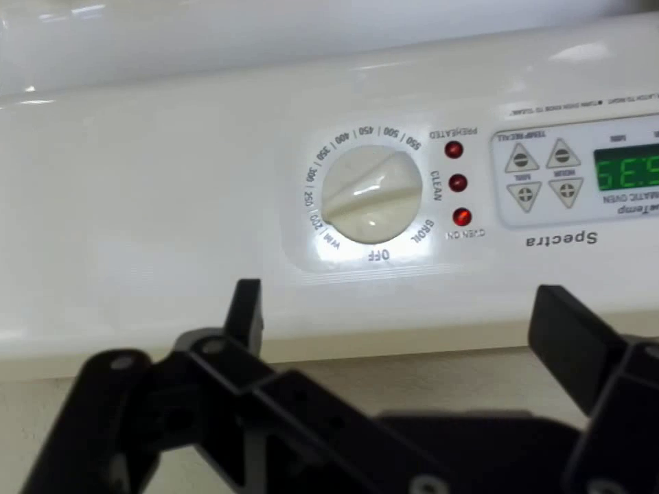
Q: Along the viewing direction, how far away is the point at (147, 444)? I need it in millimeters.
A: Roughly 110 mm.
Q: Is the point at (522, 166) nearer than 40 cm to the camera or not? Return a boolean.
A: True
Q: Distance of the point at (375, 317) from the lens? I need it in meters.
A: Roughly 0.260 m.
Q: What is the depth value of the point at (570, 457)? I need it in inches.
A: Roughly 3.2 in.
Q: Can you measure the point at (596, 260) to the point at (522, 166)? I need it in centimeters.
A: Roughly 5.9 cm.
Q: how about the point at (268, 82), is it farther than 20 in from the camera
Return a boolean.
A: False
